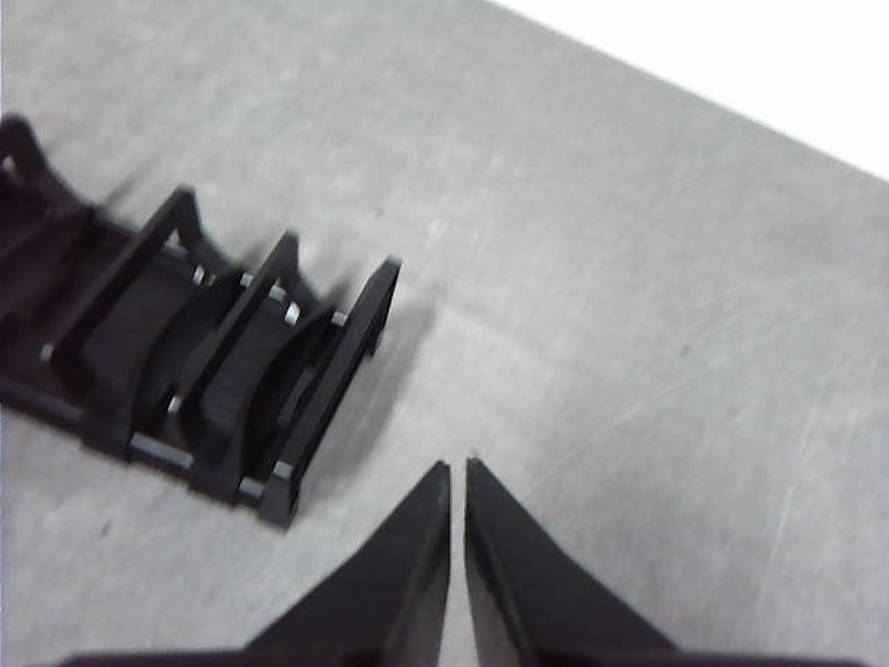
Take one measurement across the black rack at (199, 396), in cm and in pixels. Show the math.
Physical span ~ 12.4 cm
Edge pixels: (106, 453), (197, 210)
Span in the image = sqrt((197 - 106)**2 + (453 - 210)**2) = 259 px
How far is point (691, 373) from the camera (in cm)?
41.3
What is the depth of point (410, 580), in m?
0.079
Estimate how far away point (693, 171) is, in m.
0.527
